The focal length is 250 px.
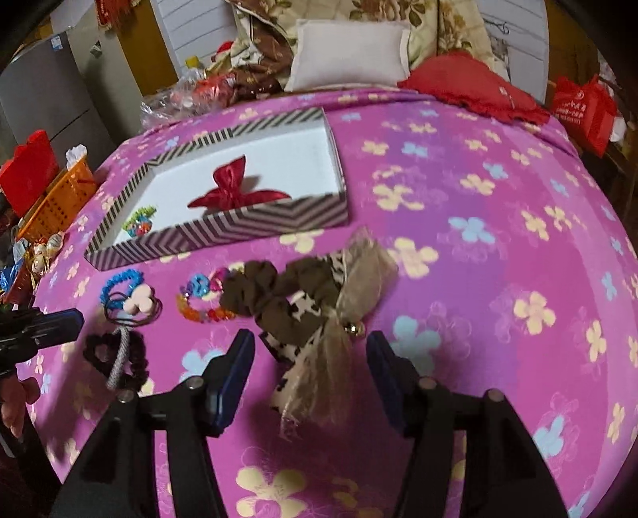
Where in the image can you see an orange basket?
[60, 199]

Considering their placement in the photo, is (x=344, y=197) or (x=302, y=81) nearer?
(x=344, y=197)

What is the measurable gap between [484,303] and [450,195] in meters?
0.121

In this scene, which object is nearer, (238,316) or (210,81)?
(238,316)

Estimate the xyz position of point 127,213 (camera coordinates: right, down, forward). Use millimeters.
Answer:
(-286, -94, 302)

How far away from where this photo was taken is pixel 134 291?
0.641 ft

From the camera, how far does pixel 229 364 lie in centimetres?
8.7

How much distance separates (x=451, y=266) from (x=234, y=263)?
0.176 m

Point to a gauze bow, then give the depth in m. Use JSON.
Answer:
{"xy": [279, 295], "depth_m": 0.148}

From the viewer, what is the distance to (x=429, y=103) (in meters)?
0.376

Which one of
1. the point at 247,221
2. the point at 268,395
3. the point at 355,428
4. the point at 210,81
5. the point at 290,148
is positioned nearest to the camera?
the point at 355,428

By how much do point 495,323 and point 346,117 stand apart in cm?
38.0

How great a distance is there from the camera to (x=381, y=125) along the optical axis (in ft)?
1.044

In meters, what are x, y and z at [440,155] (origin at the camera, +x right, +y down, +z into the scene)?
(0.166, -0.147, 0.248)

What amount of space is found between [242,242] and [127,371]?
158 millimetres

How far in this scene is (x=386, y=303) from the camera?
156mm

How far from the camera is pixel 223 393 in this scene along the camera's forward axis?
2.87 inches

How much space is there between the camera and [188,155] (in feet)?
1.134

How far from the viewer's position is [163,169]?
35.9cm
